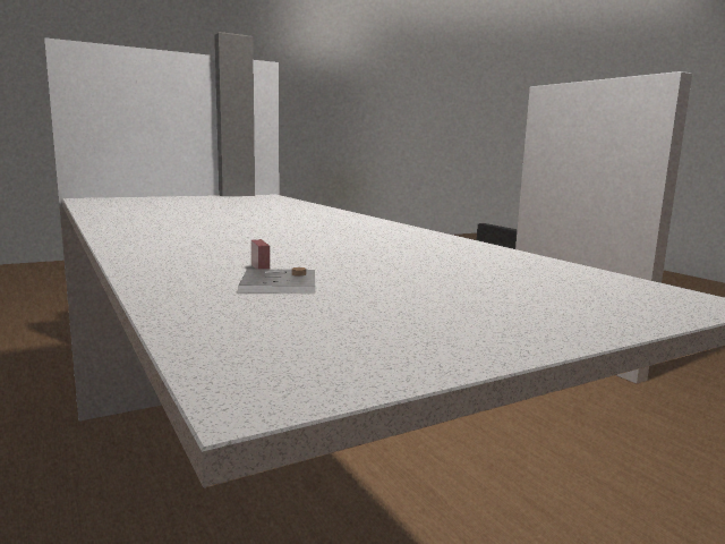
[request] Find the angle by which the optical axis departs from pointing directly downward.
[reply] 77°
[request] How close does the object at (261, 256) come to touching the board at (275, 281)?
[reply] 0.7 in
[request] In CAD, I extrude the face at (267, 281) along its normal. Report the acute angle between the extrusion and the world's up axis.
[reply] 2°
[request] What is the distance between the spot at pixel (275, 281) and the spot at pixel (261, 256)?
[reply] 4.0 in
